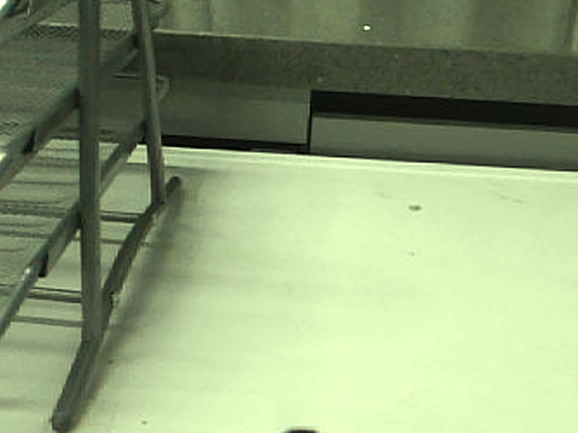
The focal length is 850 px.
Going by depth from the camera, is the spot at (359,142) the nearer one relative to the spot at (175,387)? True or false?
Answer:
False.
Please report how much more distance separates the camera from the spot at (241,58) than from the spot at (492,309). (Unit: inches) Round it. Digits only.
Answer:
7
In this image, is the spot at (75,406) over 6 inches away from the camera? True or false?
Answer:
True.
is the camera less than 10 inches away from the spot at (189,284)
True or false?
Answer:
False.
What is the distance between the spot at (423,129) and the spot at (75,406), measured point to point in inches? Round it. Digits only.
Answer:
15
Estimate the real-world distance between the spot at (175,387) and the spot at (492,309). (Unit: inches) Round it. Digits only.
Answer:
8
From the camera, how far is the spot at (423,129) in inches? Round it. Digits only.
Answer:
27
